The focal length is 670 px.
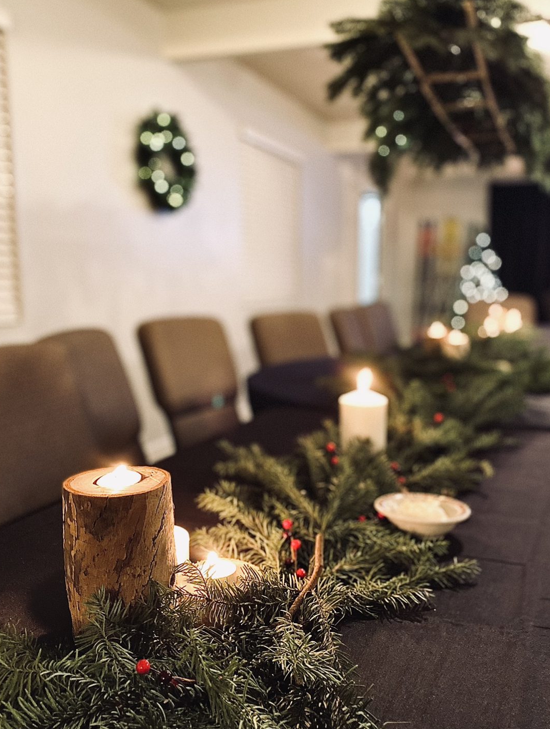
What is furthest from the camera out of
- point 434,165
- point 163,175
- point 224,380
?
point 163,175

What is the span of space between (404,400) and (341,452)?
1.23 feet

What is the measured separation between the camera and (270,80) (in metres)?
5.12

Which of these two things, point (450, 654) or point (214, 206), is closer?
point (450, 654)

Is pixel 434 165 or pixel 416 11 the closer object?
pixel 416 11

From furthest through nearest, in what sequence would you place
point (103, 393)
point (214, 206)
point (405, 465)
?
point (214, 206), point (103, 393), point (405, 465)

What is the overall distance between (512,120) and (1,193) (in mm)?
2060

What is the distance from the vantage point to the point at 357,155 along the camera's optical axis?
7.11m

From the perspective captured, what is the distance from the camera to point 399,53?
206cm

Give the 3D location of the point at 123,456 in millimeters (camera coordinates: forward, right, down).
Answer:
(1556, -352, 213)

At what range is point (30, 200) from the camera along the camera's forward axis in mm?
2958

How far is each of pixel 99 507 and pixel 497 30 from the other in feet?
5.63

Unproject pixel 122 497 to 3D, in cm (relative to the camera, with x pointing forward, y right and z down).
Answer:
(52, -12, 10)

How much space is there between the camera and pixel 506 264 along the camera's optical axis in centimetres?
881

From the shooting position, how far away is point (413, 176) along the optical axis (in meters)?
8.40

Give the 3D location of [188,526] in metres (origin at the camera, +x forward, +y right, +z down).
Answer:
(0.85, -0.11, 0.21)

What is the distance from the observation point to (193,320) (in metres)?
2.20

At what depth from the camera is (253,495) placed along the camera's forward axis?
918 mm

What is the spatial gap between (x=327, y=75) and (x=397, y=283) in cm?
409

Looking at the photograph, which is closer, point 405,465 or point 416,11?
point 405,465

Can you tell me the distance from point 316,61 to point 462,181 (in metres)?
4.46

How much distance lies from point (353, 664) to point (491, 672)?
4.8 inches

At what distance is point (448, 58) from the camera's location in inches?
80.7
